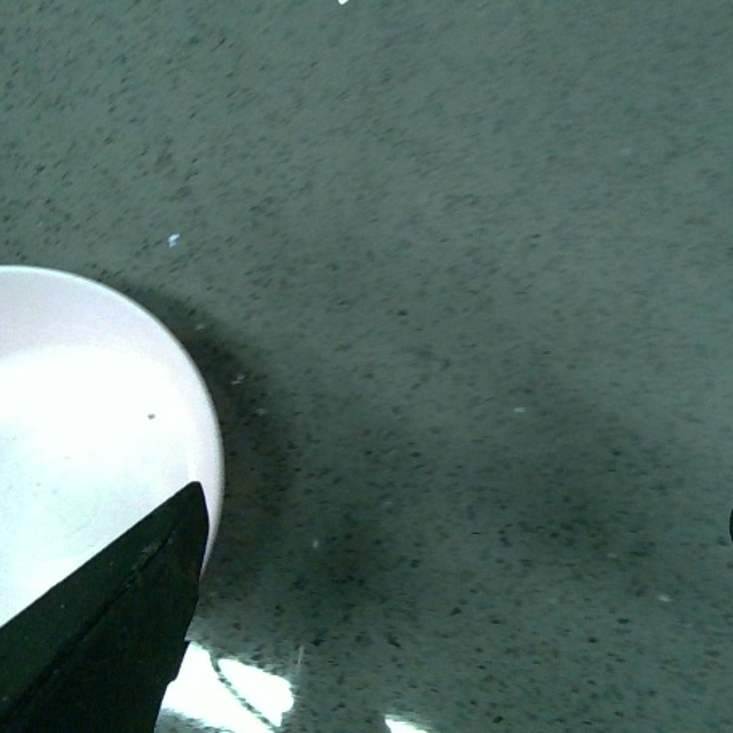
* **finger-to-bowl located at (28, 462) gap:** 17 cm
